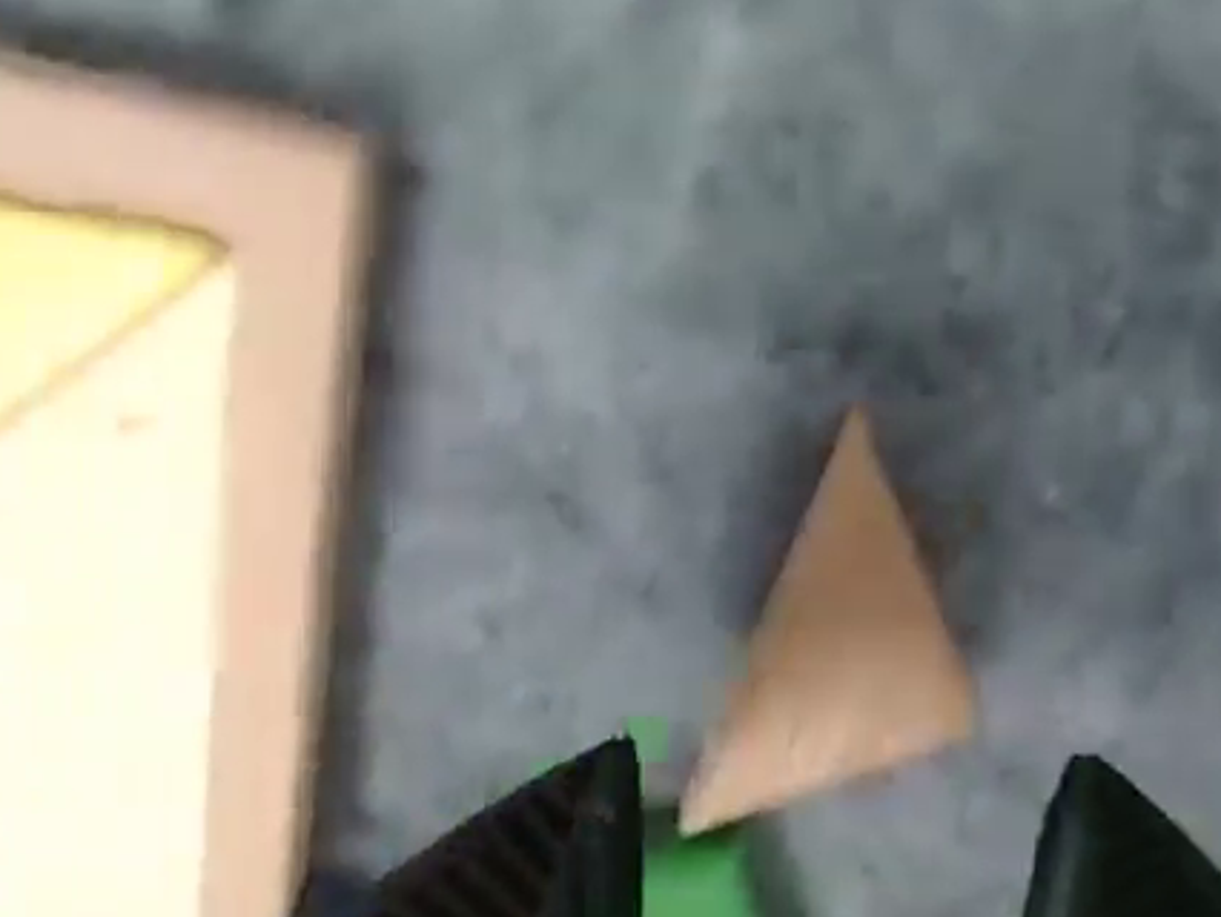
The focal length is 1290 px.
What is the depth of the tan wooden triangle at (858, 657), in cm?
12.9
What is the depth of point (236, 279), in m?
0.11
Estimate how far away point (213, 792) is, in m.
0.14
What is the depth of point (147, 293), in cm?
11.5
